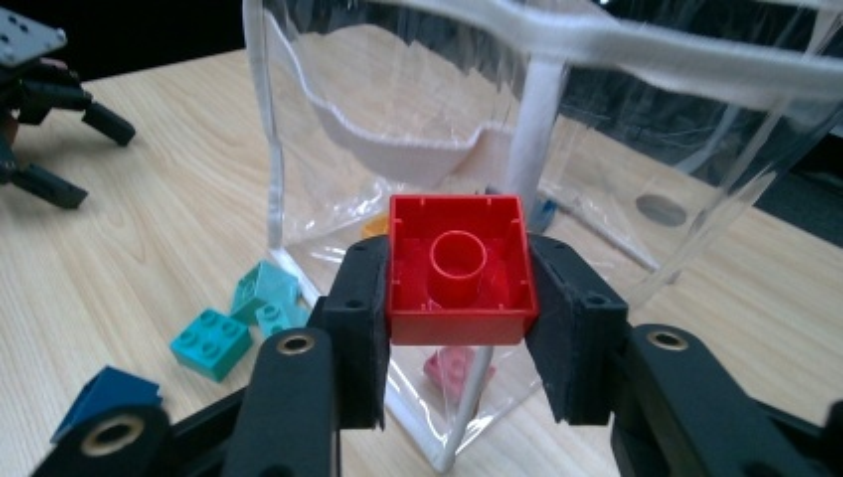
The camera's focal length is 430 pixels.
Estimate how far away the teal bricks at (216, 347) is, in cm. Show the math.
True size ≈ 3.6 cm
Endpoints: (191, 325), (236, 364)
Size in pixels = √((236 − 191)² + (364 − 325)²) = 60 px
Distance = focal length × true size / size in pixels = 430 × 3.6 / 60 = 25.8 cm
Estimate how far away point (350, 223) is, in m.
0.36
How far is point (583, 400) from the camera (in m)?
0.08
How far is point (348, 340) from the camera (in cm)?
7.2
